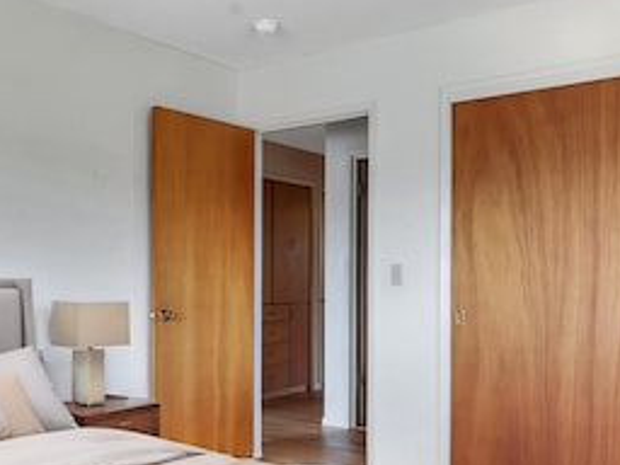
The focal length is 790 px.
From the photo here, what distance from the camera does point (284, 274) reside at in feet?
26.2

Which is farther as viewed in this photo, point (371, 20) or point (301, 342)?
point (301, 342)

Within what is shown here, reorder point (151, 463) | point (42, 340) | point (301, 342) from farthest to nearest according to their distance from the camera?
1. point (301, 342)
2. point (42, 340)
3. point (151, 463)

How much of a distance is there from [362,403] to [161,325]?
7.76 feet

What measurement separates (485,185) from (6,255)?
2503mm

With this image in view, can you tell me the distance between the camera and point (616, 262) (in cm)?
398

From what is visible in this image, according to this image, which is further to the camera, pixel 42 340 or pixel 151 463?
pixel 42 340

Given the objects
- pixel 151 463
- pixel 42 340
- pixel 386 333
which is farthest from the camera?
pixel 386 333

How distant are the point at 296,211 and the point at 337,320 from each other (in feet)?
6.85

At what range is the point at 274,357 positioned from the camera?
306 inches

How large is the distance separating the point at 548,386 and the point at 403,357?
810 millimetres

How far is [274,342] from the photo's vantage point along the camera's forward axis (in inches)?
306

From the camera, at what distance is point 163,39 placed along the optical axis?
4627 millimetres

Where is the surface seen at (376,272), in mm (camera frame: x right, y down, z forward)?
(370, 243, 4647)

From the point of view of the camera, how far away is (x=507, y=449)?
420 centimetres

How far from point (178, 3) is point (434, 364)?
93.0 inches

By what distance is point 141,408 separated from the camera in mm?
3769

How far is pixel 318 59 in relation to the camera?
4.95 metres

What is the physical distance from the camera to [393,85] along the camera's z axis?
15.2 ft

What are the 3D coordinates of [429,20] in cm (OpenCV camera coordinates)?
(62, -112, 443)

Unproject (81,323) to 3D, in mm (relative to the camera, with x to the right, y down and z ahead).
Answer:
(-1110, 440, 3687)

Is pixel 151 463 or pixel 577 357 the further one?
pixel 577 357

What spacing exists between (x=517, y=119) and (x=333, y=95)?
1127mm
